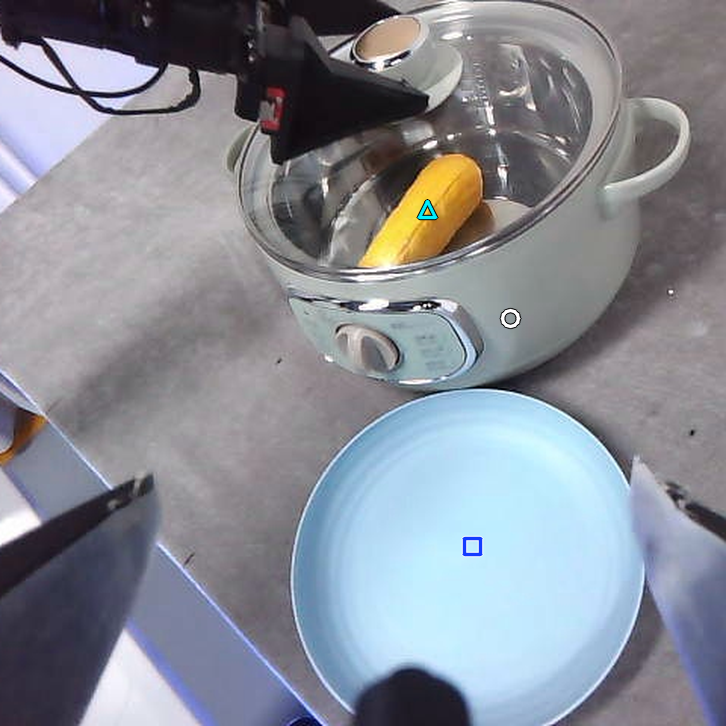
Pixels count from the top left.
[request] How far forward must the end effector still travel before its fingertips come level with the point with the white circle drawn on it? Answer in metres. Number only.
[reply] 0.250
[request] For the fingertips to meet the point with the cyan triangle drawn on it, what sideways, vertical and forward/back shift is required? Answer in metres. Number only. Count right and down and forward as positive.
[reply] (0.018, -0.003, 0.337)
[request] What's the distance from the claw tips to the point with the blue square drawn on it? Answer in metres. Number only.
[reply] 0.277
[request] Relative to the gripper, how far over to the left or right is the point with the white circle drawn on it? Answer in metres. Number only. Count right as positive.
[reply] 0.062
